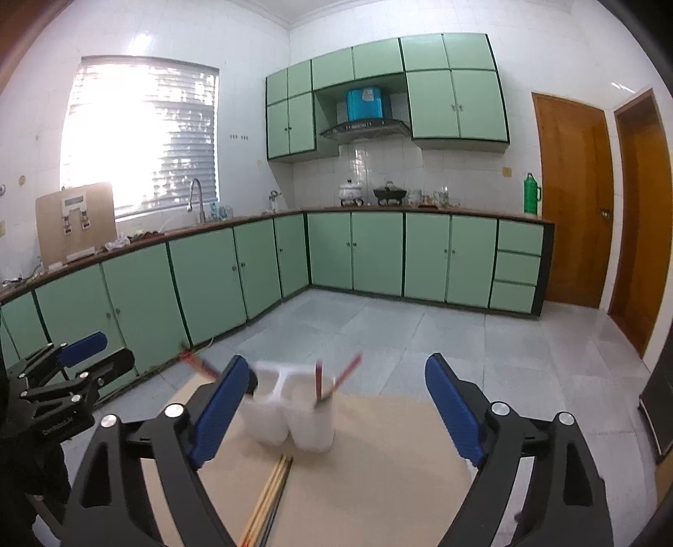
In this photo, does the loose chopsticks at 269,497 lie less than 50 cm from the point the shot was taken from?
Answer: yes
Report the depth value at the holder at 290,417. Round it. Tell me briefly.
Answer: Relative to the camera, the holder at 290,417 sits at a depth of 32 cm.
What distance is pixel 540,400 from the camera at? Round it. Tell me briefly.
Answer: Relative to the camera, pixel 540,400 sits at a depth of 88 cm.
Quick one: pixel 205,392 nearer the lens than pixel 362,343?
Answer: yes
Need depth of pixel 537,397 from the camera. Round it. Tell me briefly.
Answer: Pixel 537,397 is at a depth of 90 cm.
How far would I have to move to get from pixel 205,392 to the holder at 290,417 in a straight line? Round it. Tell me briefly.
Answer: The segment joining pixel 205,392 and the holder at 290,417 has a length of 26 cm.
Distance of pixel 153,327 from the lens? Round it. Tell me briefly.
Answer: Pixel 153,327 has a depth from the camera of 119 cm.
